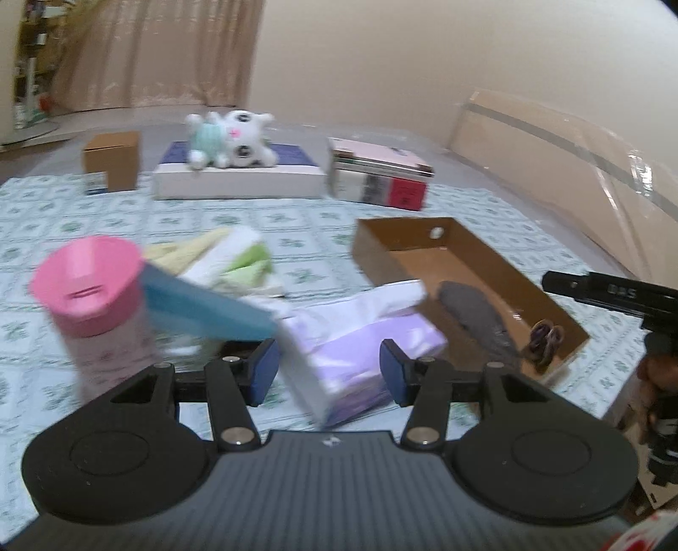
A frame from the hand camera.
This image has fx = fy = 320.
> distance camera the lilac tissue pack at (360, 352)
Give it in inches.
10 inches
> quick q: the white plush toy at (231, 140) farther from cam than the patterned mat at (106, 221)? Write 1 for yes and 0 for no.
1
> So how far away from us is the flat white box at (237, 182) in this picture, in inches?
23 inches
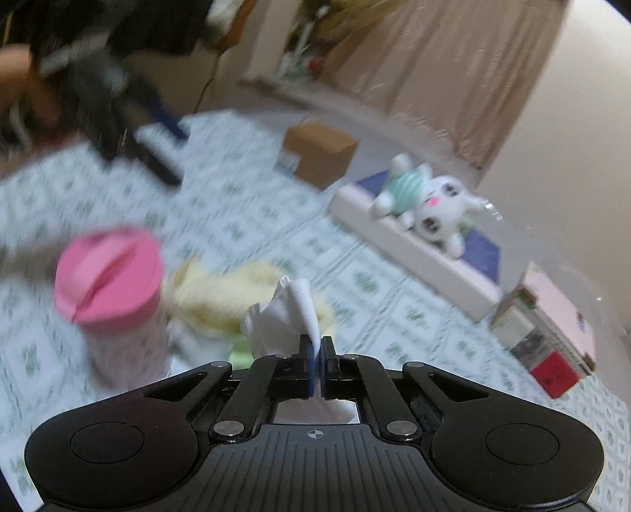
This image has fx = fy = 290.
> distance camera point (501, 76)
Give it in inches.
49 inches
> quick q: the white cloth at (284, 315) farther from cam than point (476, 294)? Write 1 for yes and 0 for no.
0
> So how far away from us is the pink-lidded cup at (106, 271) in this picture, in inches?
6 inches
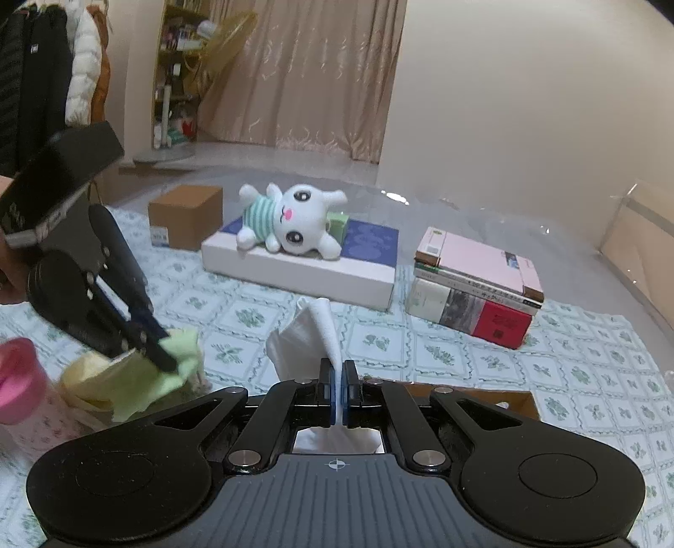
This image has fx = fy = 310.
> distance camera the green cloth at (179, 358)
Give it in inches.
9 inches
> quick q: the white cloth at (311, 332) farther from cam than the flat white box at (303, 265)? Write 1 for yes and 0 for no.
0
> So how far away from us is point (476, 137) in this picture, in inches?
43 inches
